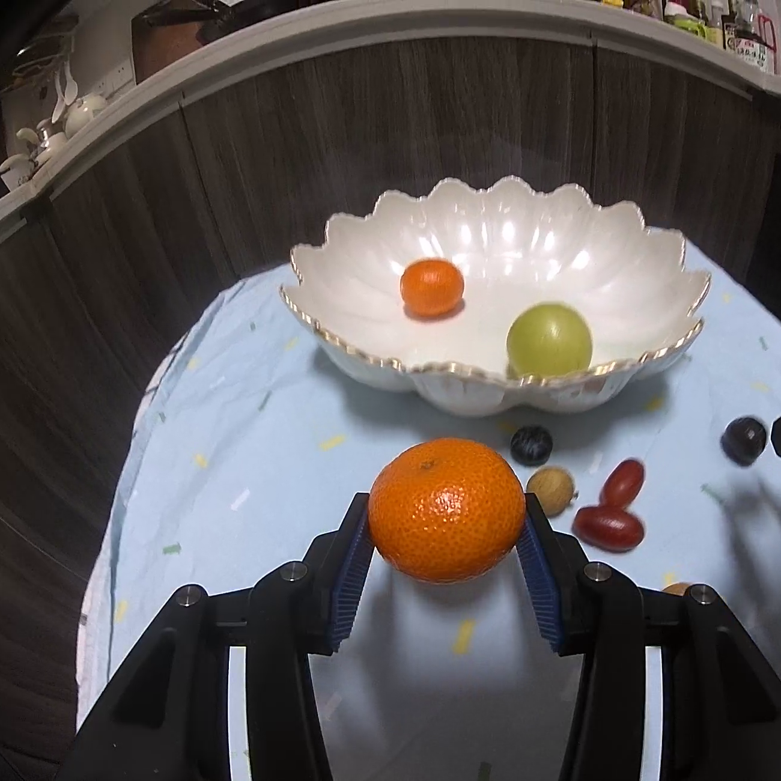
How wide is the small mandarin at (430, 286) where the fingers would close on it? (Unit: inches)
1.8 inches
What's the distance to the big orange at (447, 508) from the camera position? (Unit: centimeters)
9.3 centimeters
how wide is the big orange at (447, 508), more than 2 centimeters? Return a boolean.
True
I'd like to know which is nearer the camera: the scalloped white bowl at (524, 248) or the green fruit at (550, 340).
The green fruit
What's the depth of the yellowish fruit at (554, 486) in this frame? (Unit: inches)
6.1 inches
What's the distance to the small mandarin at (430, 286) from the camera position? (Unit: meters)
0.245 meters
